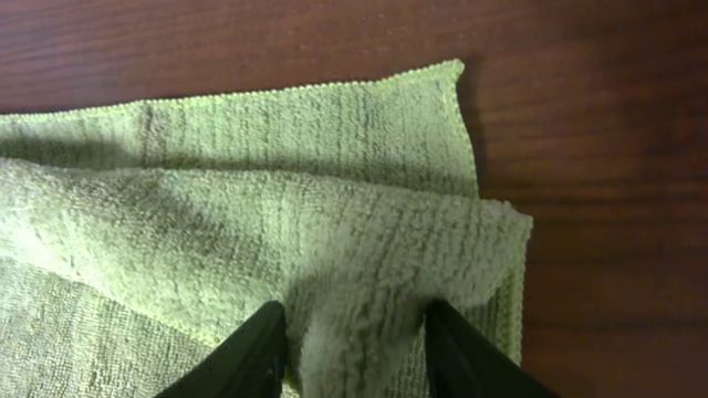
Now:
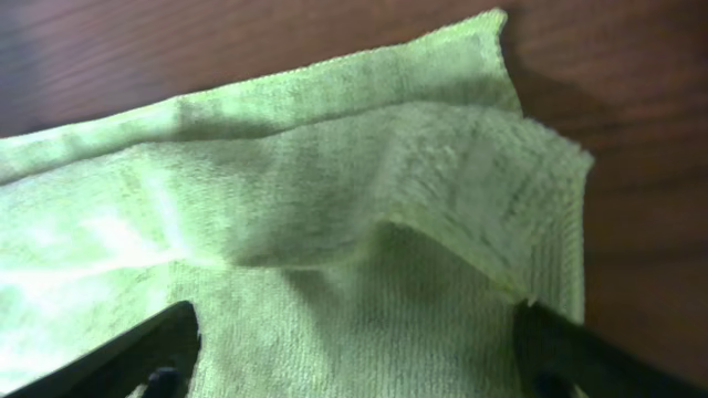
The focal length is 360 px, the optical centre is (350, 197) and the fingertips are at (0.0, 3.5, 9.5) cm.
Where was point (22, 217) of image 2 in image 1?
out of view
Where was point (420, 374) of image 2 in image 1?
out of view
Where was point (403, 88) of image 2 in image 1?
[368, 122]
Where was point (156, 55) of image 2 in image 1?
[132, 56]
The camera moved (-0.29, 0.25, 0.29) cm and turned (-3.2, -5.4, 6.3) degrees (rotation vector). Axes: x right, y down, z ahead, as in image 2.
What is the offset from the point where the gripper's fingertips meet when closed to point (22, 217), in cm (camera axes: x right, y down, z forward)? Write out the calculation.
Match in image 1: out of view, so can't triangulate
Depth ~ 14.8 cm
Right of the camera ~ -13.7 cm
Down from the camera ~ 0.8 cm
From the fingertips = (right, down, depth) - fingertips = (-13.7, 0.8, 14.8) - (0.0, 3.5, 9.5) = (-13.7, -2.7, 5.3) cm
Between the fingers? no
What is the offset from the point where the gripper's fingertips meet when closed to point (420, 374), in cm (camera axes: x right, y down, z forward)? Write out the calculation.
Match in image 1: out of view, so can't triangulate
Depth ~ 10.1 cm
Right of the camera = (x - centre x) * depth / focal length = (420 - 350) * 10.1 / 360 = 2.0 cm
Down from the camera = (y - centre y) * depth / focal length = (374 - 197) * 10.1 / 360 = 5.0 cm
From the fingertips = (right, down, depth) - fingertips = (2.0, 5.0, 10.1) - (0.0, 3.5, 9.5) = (2.0, 1.5, 0.6) cm
Between the fingers? maybe
